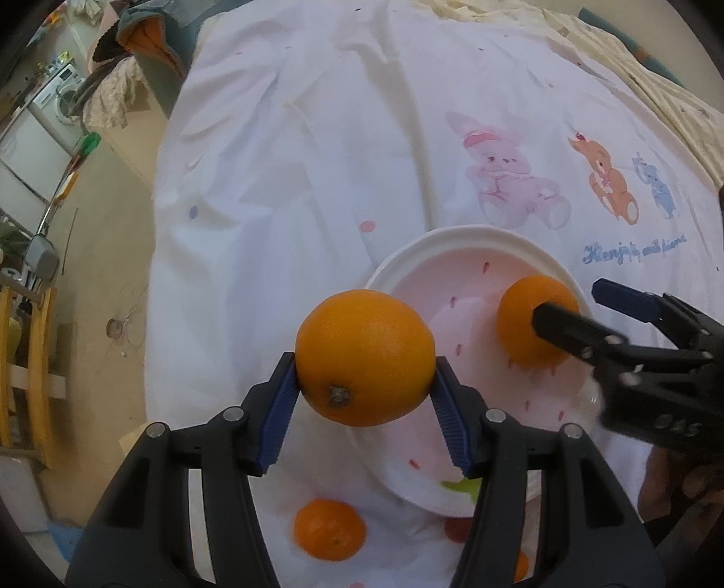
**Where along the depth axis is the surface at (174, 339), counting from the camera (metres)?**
0.160 metres from the camera.

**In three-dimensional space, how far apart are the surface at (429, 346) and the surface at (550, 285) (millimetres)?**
~106 millimetres

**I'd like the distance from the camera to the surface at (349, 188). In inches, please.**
The depth is 8.3 inches.

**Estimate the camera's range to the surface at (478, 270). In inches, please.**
Depth: 7.7 inches.

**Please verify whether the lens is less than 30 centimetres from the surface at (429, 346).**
Yes

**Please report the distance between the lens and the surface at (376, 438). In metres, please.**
It's 0.145 metres away.

